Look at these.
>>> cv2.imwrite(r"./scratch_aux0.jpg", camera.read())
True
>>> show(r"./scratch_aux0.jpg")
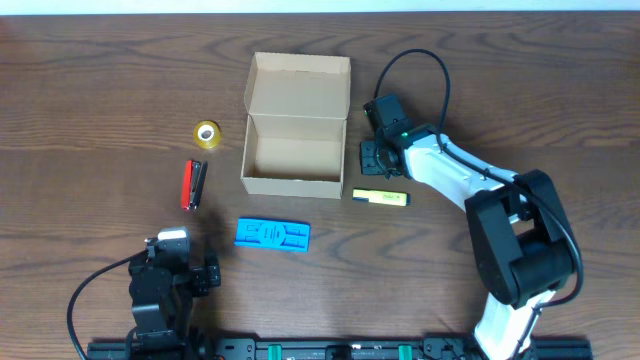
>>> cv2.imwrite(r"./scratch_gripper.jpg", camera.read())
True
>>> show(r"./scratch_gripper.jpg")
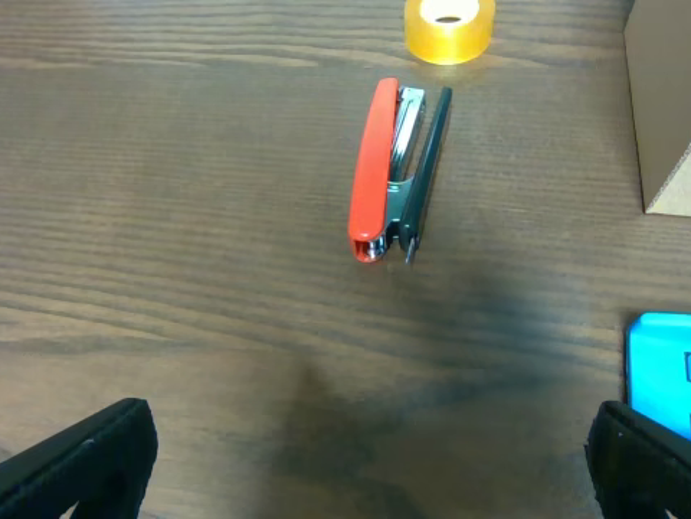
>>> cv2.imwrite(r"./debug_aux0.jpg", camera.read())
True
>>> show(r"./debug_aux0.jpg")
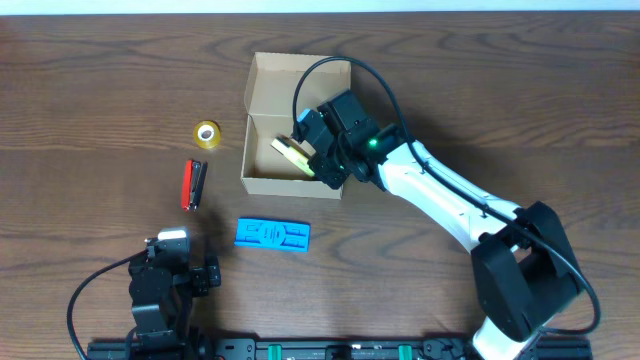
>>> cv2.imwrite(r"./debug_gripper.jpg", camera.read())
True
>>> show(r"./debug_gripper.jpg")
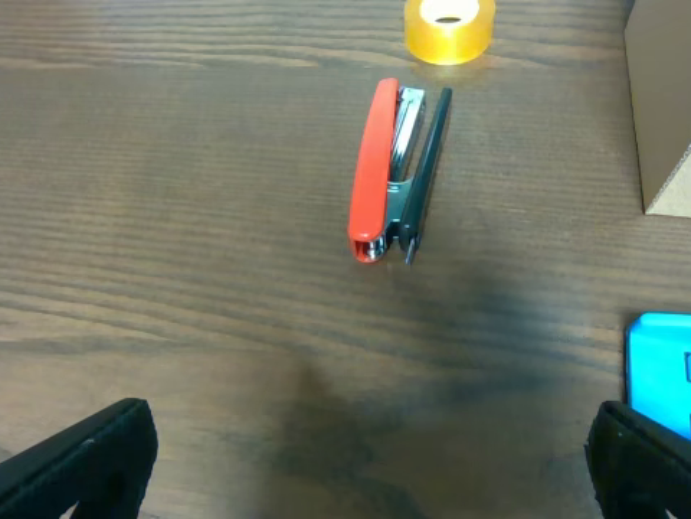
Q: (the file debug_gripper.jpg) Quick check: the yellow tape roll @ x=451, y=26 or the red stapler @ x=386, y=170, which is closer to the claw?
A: the red stapler
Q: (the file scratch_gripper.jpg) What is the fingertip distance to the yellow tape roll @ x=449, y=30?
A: 0.234 meters
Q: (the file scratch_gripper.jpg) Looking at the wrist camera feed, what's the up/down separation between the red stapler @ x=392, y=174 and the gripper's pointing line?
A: up 0.014 meters
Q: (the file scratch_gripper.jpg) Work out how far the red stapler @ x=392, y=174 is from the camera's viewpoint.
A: 0.213 meters
